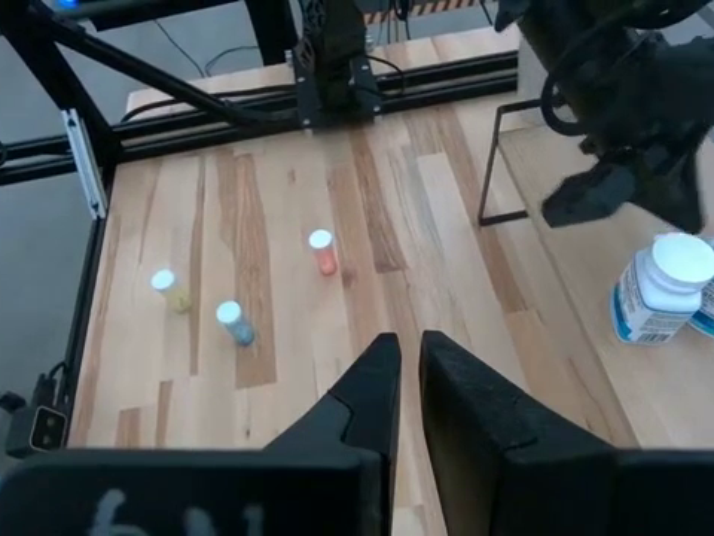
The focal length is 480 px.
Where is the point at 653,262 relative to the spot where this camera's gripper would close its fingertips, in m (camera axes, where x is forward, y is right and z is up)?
(0.205, 0.183, 0.023)

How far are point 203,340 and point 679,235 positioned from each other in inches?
19.33

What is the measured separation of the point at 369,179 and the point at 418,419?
1.150 ft

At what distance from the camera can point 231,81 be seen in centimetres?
87.2

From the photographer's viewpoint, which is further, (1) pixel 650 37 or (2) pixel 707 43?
(1) pixel 650 37

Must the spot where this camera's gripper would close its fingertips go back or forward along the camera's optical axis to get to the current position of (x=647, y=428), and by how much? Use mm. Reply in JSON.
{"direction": "forward", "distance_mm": 219}

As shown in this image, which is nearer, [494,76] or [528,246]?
[528,246]

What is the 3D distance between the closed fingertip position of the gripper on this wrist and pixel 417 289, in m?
0.482

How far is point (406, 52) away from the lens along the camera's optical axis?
0.857 meters

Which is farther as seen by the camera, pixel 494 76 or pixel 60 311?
pixel 60 311

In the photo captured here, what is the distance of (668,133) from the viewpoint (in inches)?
12.54

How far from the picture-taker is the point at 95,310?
0.628 meters

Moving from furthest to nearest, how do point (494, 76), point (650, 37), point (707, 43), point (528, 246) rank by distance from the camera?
point (494, 76), point (528, 246), point (650, 37), point (707, 43)

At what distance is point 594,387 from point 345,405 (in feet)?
1.646

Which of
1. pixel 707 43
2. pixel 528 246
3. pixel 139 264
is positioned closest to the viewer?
pixel 707 43

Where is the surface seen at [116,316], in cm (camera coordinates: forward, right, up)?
(61.8, -30.6, -6.2)

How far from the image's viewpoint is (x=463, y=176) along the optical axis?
0.682 m

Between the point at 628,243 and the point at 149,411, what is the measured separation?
20.30 inches

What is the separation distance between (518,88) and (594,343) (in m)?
0.481

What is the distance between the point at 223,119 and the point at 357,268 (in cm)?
34.5

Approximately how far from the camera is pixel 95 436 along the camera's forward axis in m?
0.530

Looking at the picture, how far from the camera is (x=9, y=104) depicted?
2.554 m

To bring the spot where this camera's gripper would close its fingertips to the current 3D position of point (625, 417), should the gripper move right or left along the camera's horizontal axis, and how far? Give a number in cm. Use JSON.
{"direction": "right", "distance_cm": 17.8}

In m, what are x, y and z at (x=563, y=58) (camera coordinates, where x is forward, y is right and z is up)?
(0.319, 0.136, 0.138)

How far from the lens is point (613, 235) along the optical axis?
0.419 metres

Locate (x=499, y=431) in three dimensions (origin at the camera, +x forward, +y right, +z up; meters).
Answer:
(0.065, 0.019, -0.022)

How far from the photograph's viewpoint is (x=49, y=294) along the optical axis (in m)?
1.793
